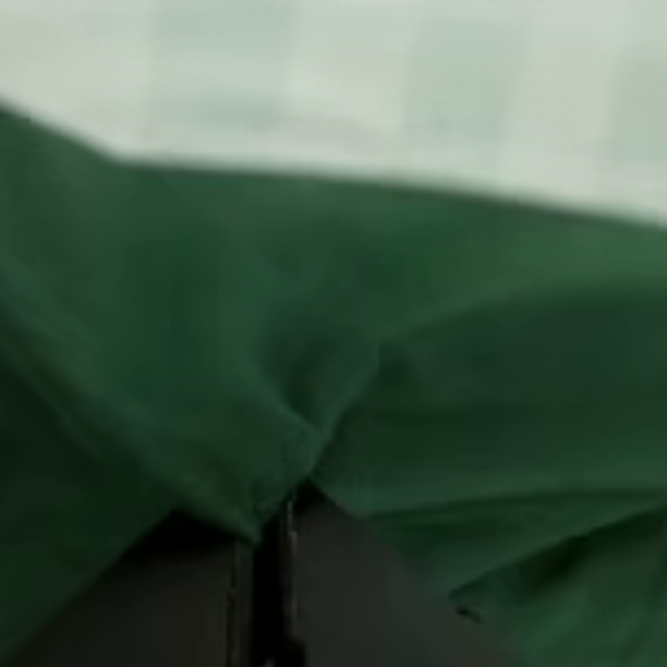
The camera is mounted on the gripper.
The camera is separated from the spot at pixel (529, 45) by 31.5 centimeters.
From where the picture was taken, the spot at pixel (477, 124) is about 32.1 centimeters away.
Of the spot at pixel (664, 58) and the spot at pixel (102, 102), the one sitting further away is the spot at pixel (664, 58).
From the lens, the spot at pixel (285, 141) is about 29.1 centimeters away.
